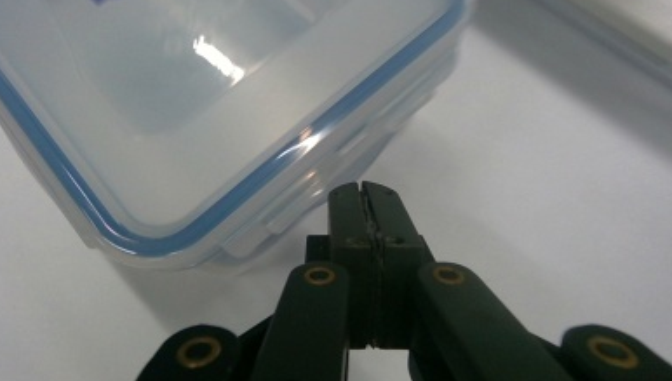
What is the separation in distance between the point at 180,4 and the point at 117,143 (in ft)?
0.262

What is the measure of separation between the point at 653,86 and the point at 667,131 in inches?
0.93

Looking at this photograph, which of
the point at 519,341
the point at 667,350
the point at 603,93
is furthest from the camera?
the point at 603,93

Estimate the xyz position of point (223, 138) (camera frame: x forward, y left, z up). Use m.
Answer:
(0.167, 0.050, 0.023)

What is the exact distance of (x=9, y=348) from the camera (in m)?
0.139

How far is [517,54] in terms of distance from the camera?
0.604 ft

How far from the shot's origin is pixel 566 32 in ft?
0.617

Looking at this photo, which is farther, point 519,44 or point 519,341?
point 519,44

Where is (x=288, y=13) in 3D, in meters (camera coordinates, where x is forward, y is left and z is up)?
(0.189, 0.024, 0.089)

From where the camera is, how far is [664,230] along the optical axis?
156 mm

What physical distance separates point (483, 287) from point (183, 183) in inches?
5.11

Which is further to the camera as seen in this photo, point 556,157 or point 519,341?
point 556,157

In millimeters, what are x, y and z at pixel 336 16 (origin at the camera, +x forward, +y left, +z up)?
(188, 0, 86)

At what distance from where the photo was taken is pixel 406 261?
3.10 inches

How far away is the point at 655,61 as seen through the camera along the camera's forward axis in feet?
0.582

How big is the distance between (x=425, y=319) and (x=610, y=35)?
0.624 feet

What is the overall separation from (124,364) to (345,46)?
0.537 ft

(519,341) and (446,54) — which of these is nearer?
(519,341)

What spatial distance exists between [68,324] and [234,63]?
13.0 centimetres

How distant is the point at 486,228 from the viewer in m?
0.156

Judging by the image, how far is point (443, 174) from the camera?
0.537ft

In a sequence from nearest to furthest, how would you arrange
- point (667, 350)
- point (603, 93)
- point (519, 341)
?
point (519, 341) < point (667, 350) < point (603, 93)

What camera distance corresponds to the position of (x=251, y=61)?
180mm
